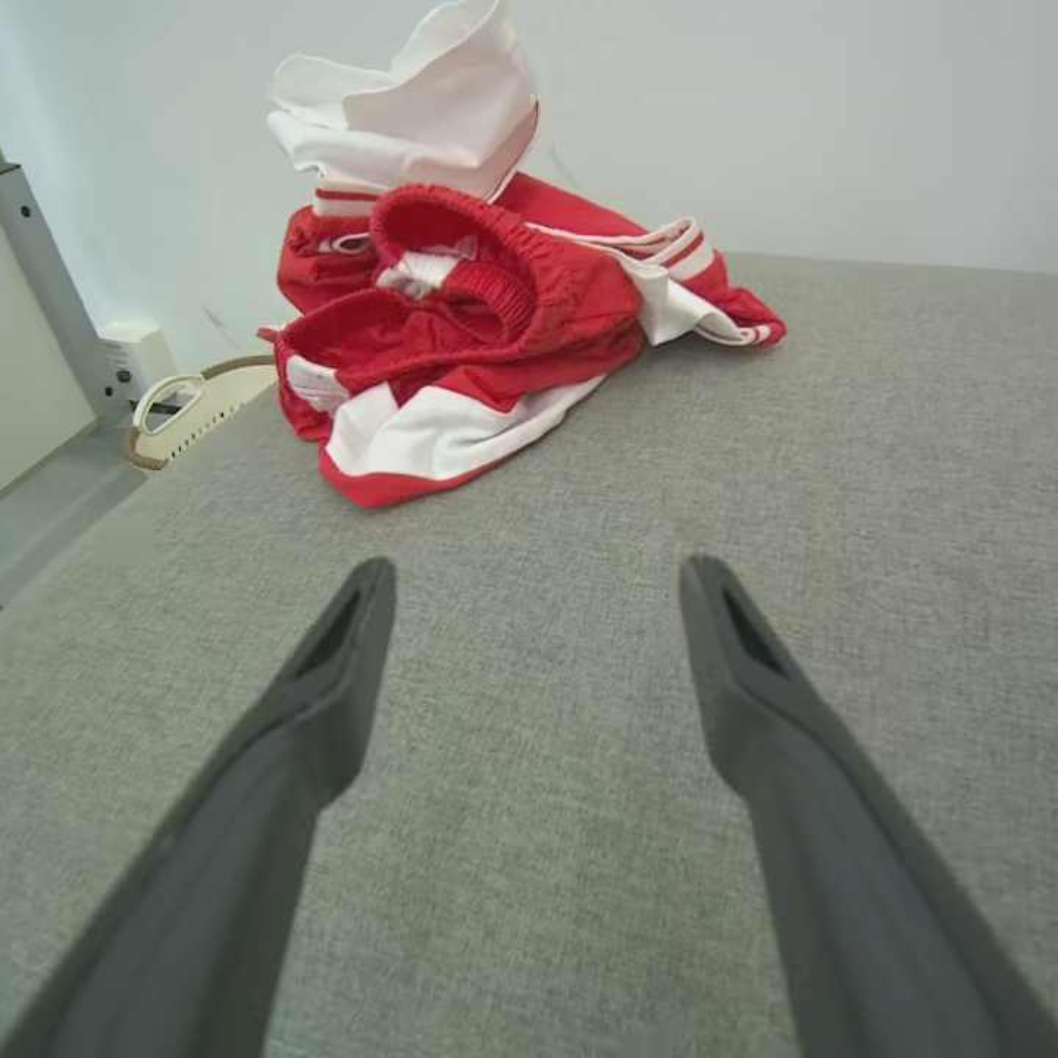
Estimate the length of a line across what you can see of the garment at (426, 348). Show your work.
Actual span ≈ 10.9 cm
Opposite edges: (322, 441), (554, 236)
Apparent span = √((554 − 322)² + (441 − 236)²) = 310 px
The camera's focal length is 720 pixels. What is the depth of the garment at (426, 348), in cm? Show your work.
Depth = focal length × actual span / apparent span = 720 × 10.9 / 310 = 25.3 cm
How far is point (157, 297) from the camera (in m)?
0.840
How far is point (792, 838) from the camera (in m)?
0.072
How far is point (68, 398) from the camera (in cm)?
80.4
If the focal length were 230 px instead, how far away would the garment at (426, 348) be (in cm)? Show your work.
Depth = focal length × actual span / apparent span = 230 × 10.9 / 310 = 8.1 cm
